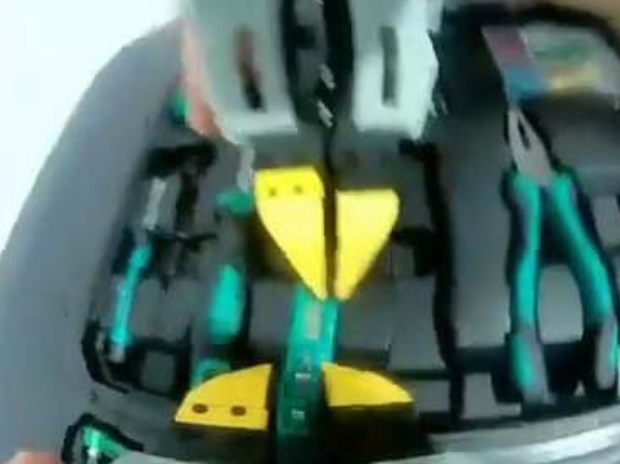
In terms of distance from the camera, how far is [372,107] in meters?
0.109

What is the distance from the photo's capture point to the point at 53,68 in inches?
13.85

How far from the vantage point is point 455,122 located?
178mm

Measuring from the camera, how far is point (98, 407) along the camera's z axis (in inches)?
5.80

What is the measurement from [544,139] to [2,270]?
47.2 cm

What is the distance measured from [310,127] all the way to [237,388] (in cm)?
8.1

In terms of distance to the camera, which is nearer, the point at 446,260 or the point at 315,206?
the point at 315,206

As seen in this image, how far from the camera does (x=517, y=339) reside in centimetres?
12.3

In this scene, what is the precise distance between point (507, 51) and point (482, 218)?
0.438 feet

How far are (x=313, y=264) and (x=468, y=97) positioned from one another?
5.47 inches

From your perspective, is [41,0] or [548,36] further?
[41,0]

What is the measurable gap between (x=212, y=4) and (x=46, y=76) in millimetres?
424

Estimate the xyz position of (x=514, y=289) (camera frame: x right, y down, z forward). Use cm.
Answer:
(8.6, 2.5, 13.2)

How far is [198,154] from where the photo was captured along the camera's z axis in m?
0.225

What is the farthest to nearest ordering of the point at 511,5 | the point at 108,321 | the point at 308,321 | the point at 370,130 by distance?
the point at 511,5
the point at 108,321
the point at 308,321
the point at 370,130

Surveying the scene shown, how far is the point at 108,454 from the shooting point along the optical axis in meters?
0.137

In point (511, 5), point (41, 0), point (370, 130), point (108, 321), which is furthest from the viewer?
point (41, 0)

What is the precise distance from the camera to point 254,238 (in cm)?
17.8

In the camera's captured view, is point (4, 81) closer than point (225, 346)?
No

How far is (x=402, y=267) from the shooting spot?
0.162 meters

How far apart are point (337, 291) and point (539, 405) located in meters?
0.100

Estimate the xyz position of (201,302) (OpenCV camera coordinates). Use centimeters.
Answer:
(-5.2, 3.5, 16.7)

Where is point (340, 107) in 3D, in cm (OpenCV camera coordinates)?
(1.0, -4.1, 11.3)
